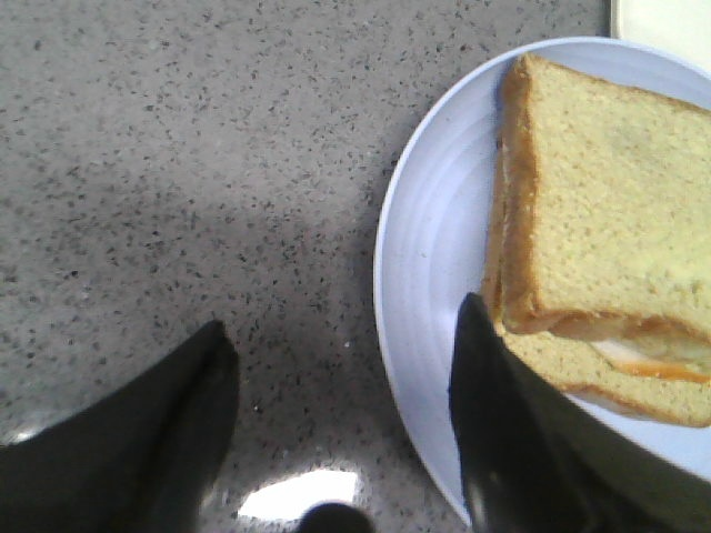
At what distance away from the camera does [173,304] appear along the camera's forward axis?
0.684 ft

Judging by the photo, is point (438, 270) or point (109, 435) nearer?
point (109, 435)

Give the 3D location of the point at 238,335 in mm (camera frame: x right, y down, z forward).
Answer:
(-46, 36, 211)

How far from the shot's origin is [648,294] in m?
0.182

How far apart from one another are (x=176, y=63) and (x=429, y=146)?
0.112 meters

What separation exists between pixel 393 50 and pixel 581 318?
0.152 metres

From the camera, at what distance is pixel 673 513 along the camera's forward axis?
61mm

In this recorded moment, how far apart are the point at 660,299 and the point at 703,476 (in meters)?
0.112

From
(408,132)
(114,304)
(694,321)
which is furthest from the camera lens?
(408,132)

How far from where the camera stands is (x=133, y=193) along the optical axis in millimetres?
215

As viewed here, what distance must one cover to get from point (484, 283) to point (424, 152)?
2.32 inches

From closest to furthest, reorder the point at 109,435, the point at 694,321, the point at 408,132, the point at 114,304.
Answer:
1. the point at 109,435
2. the point at 694,321
3. the point at 114,304
4. the point at 408,132

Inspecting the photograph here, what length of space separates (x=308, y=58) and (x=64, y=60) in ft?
0.326

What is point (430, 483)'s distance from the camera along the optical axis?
0.215 m

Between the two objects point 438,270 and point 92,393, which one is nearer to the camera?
point 92,393

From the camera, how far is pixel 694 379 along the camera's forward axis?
22.2 cm

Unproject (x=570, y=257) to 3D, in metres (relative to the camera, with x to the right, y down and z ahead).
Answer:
(0.071, 0.005, 0.183)

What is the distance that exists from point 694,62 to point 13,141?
0.332 meters

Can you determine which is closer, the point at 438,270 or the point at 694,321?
the point at 694,321

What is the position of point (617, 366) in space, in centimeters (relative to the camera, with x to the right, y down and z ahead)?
(10.2, 4.9, 21.5)

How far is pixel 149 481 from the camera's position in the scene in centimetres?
7.7

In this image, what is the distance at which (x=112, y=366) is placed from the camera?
0.199 metres

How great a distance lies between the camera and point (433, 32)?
0.265 m
